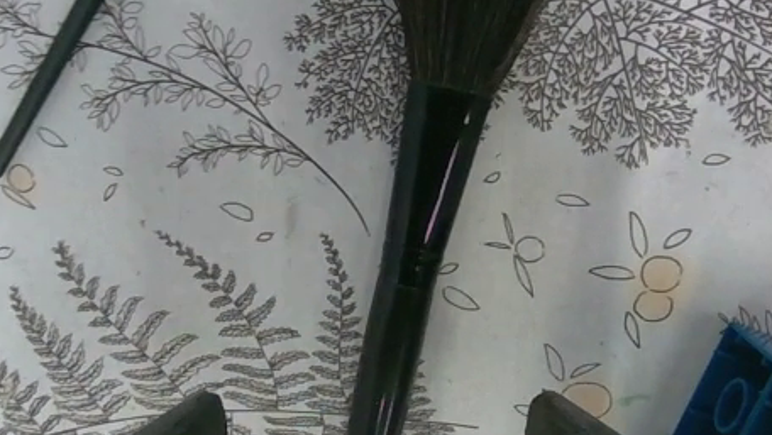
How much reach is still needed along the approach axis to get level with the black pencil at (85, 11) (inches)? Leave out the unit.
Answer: 3.4
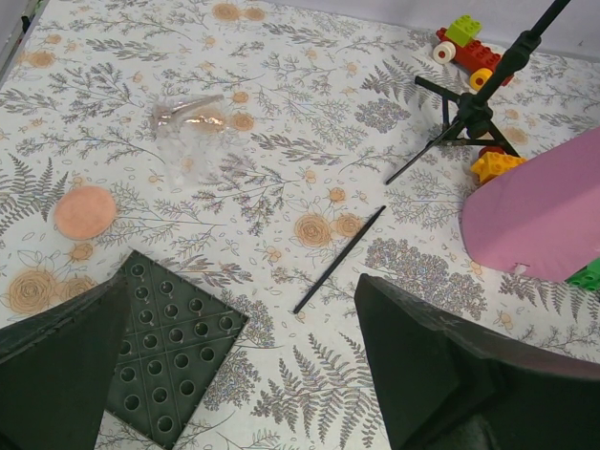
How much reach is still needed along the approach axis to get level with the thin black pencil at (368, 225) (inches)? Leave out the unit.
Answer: 8.3
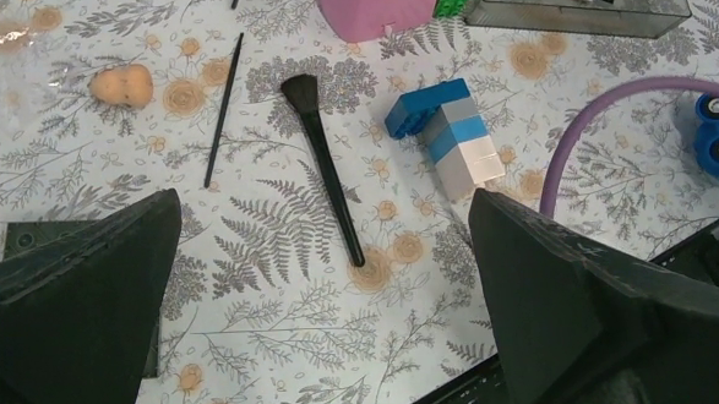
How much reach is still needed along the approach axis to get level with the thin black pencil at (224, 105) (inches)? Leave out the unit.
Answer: 10.5
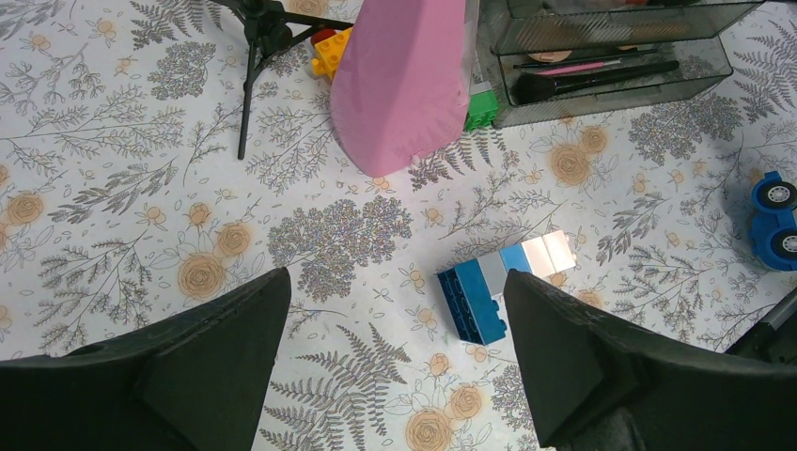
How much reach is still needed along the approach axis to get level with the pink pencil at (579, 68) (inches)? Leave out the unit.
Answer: 12.7
